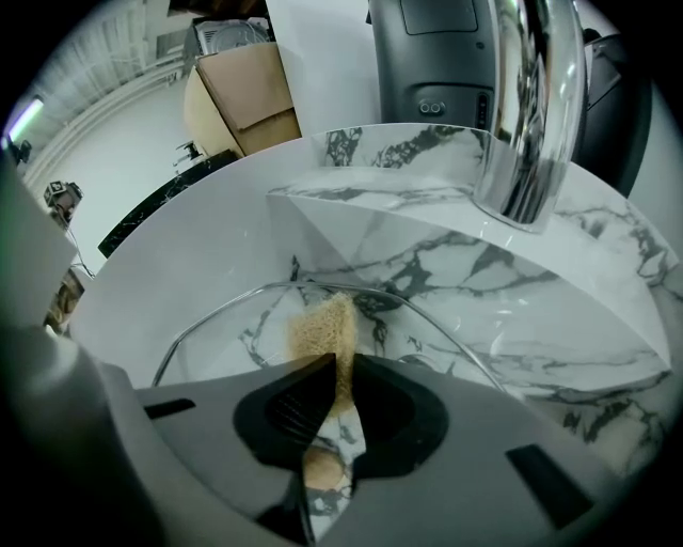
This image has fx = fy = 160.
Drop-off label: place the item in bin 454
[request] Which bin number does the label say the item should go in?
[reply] Bin 454
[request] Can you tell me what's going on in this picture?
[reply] A gripper holds a tan, rough-textured piece of material over a white surface with dark marbled veins, with a shiny metal cylinder and a cardboard box in the background.
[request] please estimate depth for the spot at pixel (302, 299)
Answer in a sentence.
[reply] Its depth is about 21.1 cm.
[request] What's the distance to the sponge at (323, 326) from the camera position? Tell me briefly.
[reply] Roughly 11.7 cm from the viewpoint.
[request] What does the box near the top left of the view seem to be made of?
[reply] Brown cardboard
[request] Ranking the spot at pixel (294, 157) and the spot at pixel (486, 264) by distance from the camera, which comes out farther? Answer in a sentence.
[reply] The spot at pixel (294, 157) is the farther one.
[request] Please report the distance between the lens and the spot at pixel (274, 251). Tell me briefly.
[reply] 18.5 cm or so.
